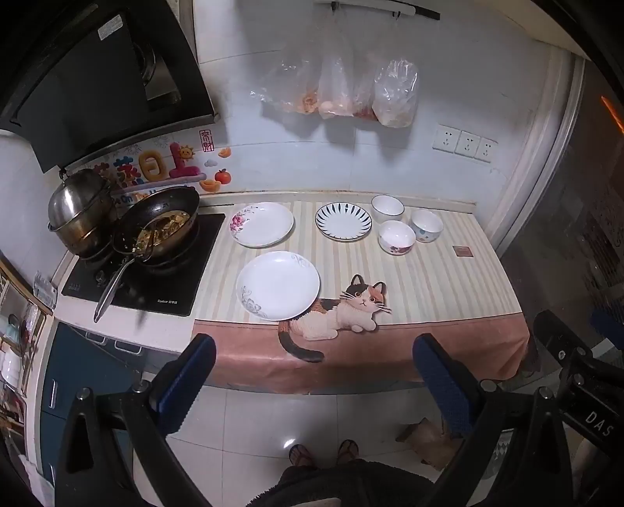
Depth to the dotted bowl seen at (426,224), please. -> 71.7 cm
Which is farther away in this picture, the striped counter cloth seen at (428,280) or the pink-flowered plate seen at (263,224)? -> the pink-flowered plate
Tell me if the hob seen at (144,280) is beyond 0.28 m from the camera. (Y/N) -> Y
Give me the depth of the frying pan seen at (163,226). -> 64.9 cm
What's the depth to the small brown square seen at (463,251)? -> 70.3 cm
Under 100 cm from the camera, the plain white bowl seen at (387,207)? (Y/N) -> Y
